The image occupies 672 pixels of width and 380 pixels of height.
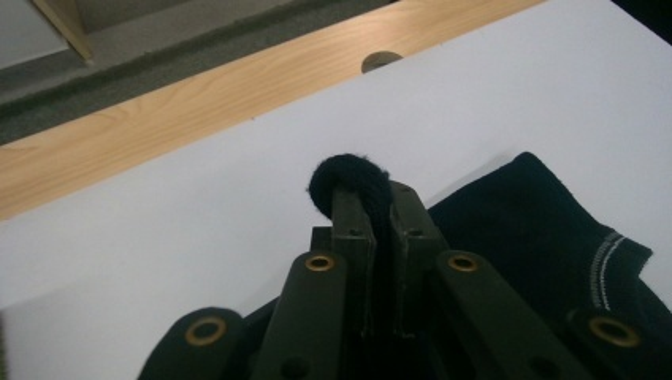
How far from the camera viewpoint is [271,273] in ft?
0.790

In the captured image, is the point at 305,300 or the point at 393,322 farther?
the point at 393,322

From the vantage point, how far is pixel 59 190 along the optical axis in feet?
0.963

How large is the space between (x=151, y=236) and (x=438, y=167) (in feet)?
0.747

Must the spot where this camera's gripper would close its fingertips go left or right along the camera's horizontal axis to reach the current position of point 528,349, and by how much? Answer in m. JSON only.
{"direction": "right", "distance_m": 0.017}

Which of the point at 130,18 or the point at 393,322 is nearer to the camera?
the point at 393,322

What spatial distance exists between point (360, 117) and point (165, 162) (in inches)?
6.62

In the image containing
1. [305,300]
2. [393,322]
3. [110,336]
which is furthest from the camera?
[110,336]

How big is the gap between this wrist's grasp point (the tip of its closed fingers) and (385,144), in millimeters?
184

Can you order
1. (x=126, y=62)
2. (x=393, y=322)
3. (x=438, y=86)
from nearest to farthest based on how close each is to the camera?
(x=393, y=322), (x=438, y=86), (x=126, y=62)

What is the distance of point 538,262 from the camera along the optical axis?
0.759 feet

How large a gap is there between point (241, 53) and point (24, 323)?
111.9cm

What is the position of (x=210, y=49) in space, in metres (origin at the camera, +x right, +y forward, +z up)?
(-0.438, 1.195, 0.488)

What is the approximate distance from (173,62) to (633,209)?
1.283 m

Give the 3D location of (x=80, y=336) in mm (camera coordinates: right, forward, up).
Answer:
(-167, 223, -97)

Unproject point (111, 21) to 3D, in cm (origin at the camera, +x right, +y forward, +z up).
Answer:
(-83.1, 126.5, 62.5)

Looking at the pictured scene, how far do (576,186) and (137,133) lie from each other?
38.2 cm

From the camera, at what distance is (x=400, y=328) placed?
0.265ft

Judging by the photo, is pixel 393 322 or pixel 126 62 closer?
pixel 393 322

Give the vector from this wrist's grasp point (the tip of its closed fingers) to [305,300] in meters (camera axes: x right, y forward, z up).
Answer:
(-0.016, -0.052, -0.013)

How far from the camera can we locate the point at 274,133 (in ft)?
0.964

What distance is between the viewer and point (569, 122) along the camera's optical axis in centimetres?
29.6

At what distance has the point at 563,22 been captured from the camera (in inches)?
13.93

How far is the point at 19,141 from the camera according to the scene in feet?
1.041

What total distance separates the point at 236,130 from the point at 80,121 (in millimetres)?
164

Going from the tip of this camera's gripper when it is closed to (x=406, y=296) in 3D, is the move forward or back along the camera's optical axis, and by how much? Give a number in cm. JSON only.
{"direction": "back", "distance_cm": 3.4}

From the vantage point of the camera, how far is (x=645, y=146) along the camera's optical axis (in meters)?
0.284
